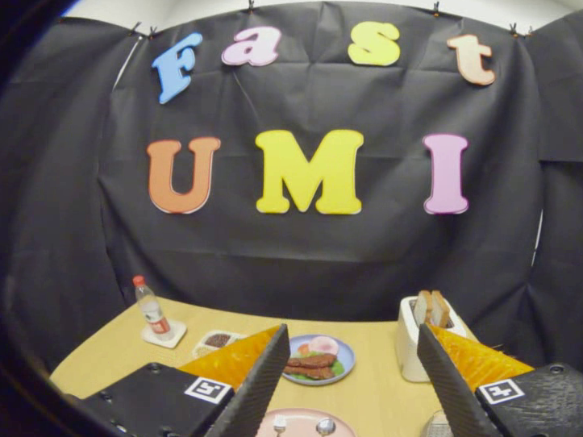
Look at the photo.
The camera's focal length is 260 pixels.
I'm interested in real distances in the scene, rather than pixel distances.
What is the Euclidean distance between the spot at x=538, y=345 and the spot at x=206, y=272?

Going straight from the spot at x=538, y=345 to the spot at x=206, y=272 covers 1370 mm.

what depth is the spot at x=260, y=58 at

The distance from the camera to the spot at x=260, y=58 is 758 mm.

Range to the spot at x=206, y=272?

The estimated depth of the spot at x=206, y=272 from the camera is 922 mm.

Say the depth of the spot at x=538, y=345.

The photo places the spot at x=538, y=345 at a depth of 553 mm.

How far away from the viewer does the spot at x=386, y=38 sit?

Along the camera's viewing axis, the spot at x=386, y=38 is 670 mm out.

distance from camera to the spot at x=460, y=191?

The distance from the camera to the spot at x=460, y=191 is 724 mm.

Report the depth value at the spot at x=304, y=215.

The spot at x=304, y=215 has a depth from the camera of 825 mm.

